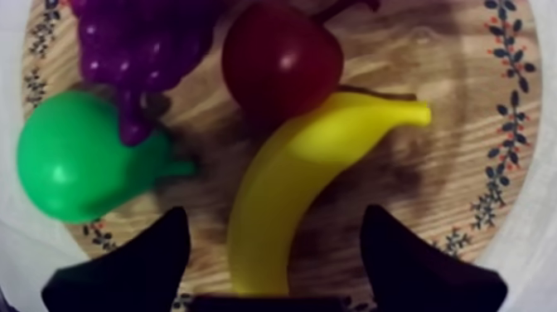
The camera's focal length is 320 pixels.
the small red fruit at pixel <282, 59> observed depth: 10.7 cm
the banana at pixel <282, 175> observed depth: 13.0 cm
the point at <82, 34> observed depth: 10.3 cm
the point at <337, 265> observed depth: 17.4 cm
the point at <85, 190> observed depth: 11.8 cm
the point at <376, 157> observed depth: 15.7 cm
